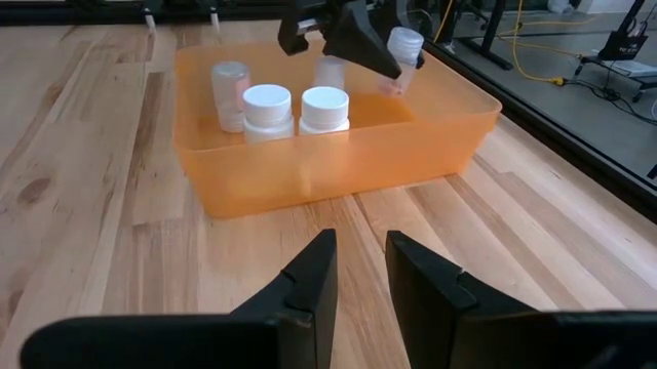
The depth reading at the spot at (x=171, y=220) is 24.4 centimetres.
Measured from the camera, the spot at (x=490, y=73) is 266.8 centimetres away.
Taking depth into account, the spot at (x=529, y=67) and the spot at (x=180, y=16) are 303.2 centimetres apart.
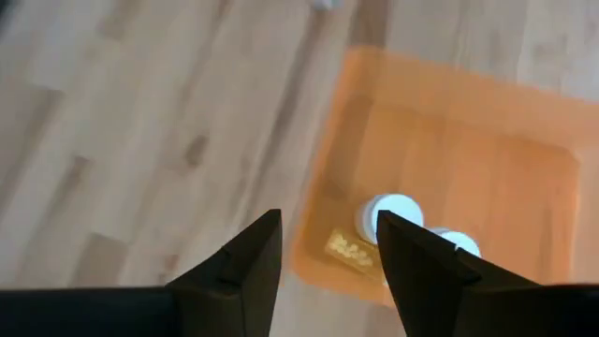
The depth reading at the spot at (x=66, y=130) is 29.7 centimetres.
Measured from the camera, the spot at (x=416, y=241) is 7.9 centimetres away.
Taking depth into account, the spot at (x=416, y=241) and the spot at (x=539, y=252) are 26.5 centimetres apart.
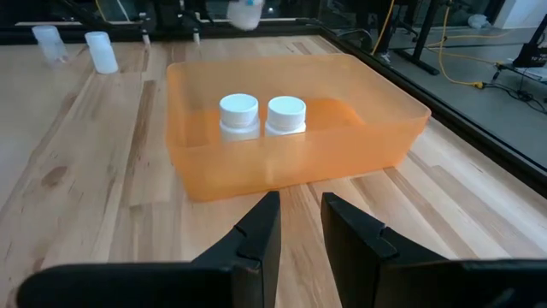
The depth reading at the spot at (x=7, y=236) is 21.7 centimetres.
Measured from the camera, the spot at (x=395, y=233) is 7.1 centimetres away.
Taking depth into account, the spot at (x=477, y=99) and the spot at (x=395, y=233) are 288.0 centimetres apart.
